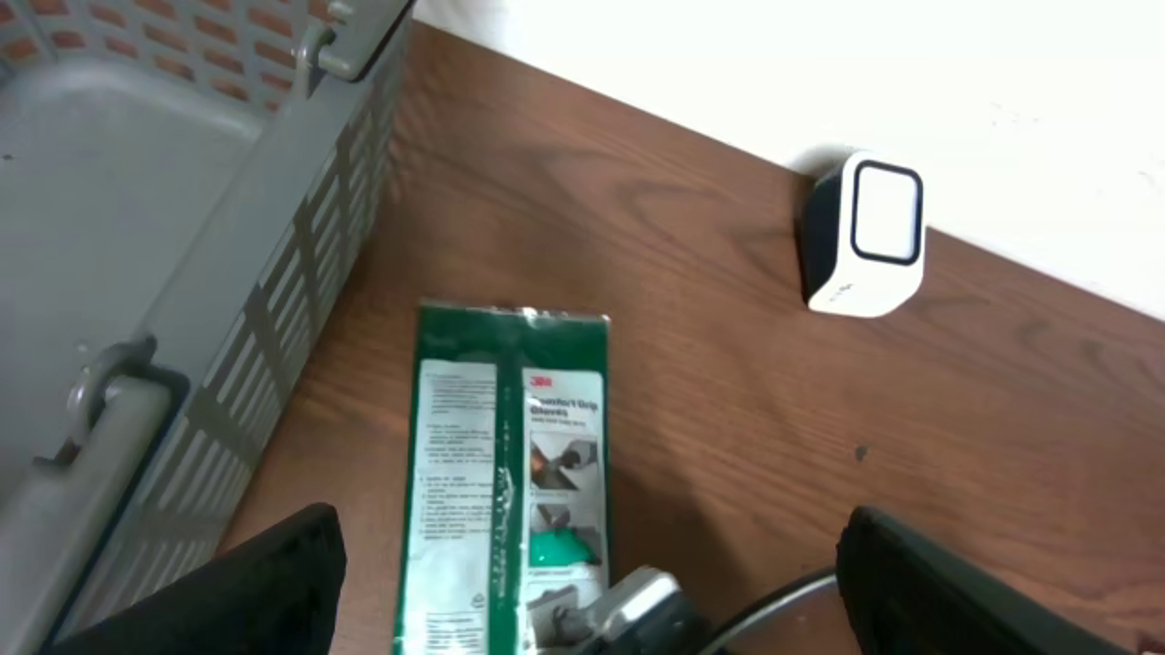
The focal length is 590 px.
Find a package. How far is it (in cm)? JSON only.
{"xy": [506, 501], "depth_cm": 39.8}
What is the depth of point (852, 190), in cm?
48.7
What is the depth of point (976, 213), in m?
0.59
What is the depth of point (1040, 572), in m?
0.51
